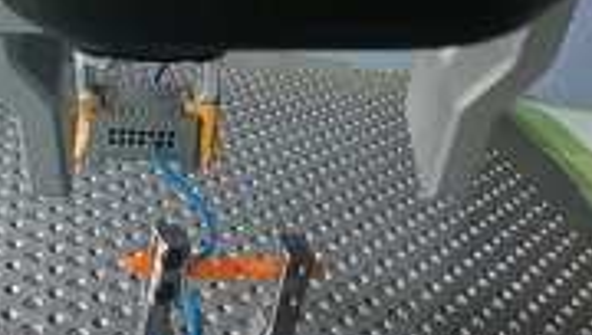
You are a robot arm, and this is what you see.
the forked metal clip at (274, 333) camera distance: 19.5 cm
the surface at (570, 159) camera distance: 77.2 cm
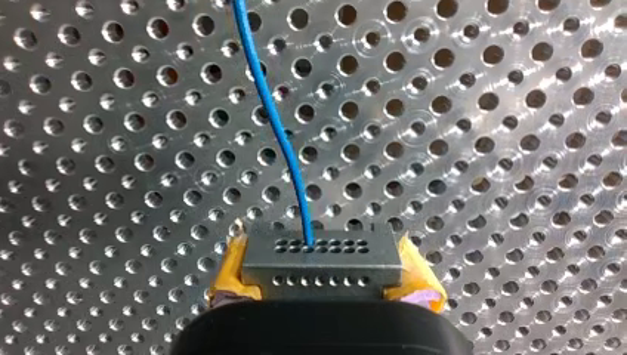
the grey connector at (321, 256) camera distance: 11.7 cm
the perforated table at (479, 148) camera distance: 20.9 cm
